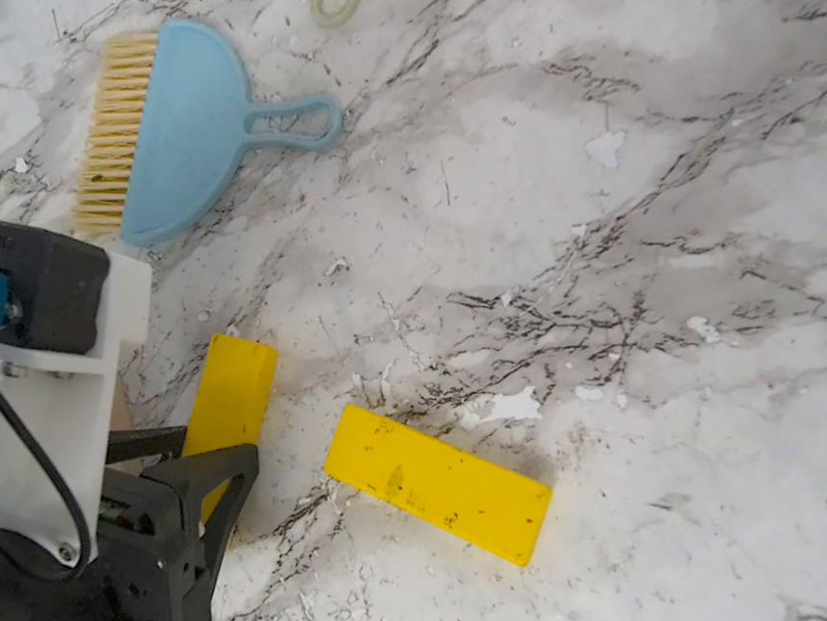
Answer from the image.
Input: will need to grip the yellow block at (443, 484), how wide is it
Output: ~28 millimetres
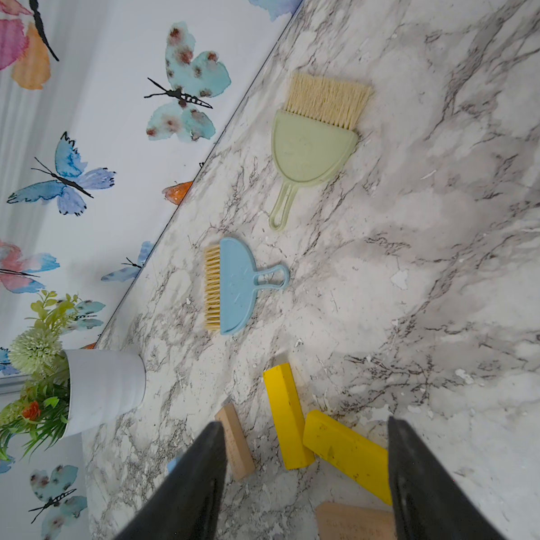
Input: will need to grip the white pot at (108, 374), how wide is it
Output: ~116 millimetres
